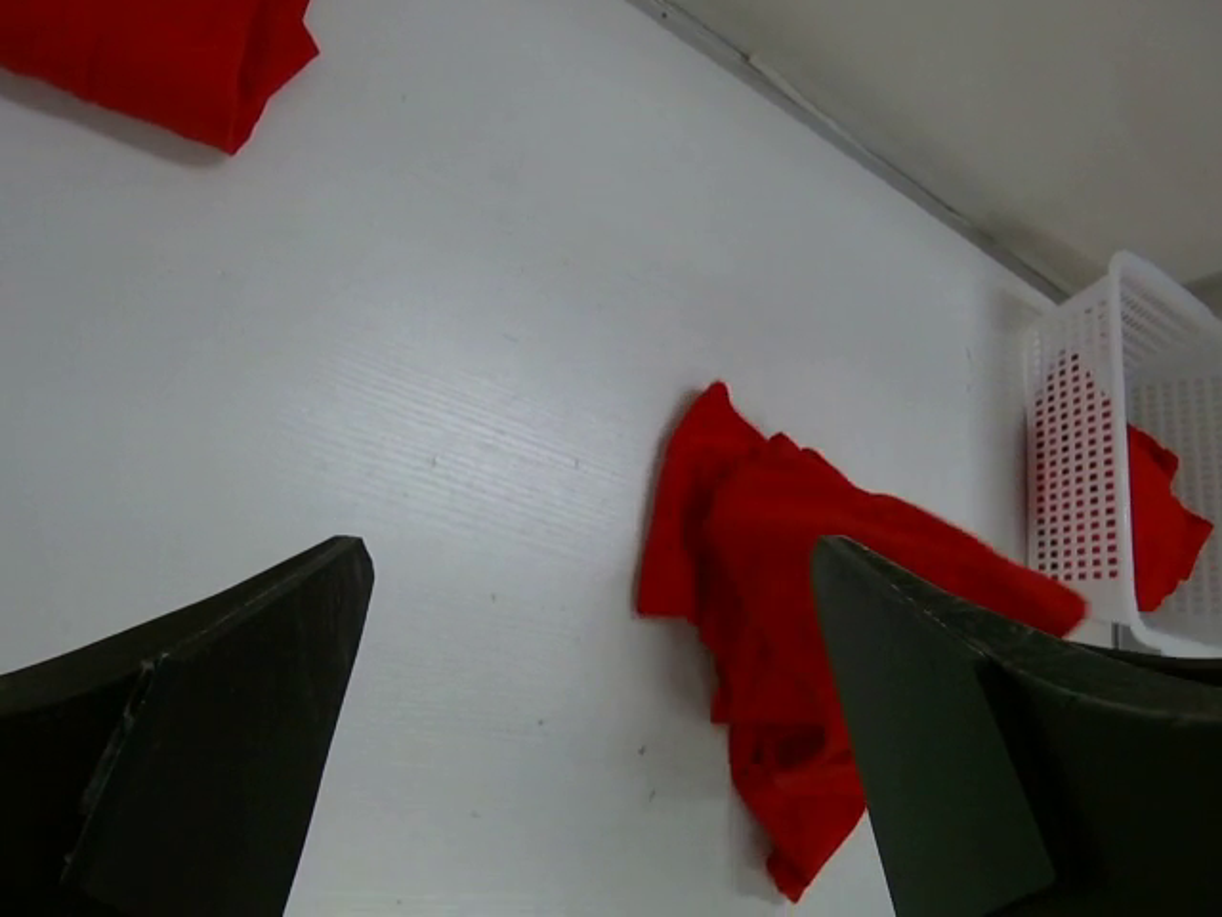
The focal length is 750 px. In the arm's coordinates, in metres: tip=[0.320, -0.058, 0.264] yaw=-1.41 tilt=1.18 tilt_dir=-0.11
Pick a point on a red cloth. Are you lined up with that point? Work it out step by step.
Red cloth: at (193, 67)
Where the gripper would land if it went straight down: (324, 599)
Gap right in the picture ≈ -0.081 m
Gap up in the picture ≈ 0.227 m
Picture right, in the arm's axes = (cos(yaw), sin(yaw)) = (cos(-1.41), sin(-1.41)) = (0.160, -0.987)
Picture up, in the arm's axes = (-sin(yaw), cos(yaw)) = (0.987, 0.160)
Move = gap right × picture right + gap up × picture up = -0.081 × (0.160, -0.987) + 0.227 × (0.987, 0.160) = (0.211, 0.116) m
Goal = tip + move = (0.320, -0.058) + (0.211, 0.116) = (0.531, 0.058) m
Length of the move = √(0.211² + 0.116²) = 0.241 m
Lined up (within 0.02 m)? 0.241 ≥ 0.02, so no
